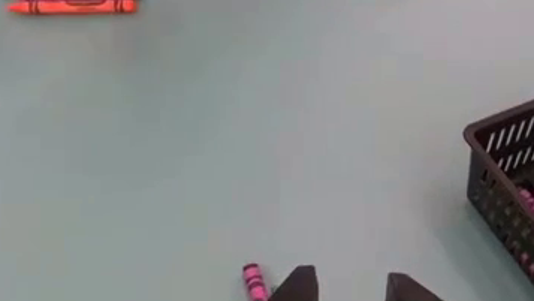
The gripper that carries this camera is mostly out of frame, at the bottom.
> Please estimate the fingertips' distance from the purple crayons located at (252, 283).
Around 0.138 m to the purple crayons located at (252, 283).
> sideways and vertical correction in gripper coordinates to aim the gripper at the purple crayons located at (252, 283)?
The sideways and vertical offset from the gripper's axis to the purple crayons located at (252, 283) is 0.040 m to the left and 0.063 m down.
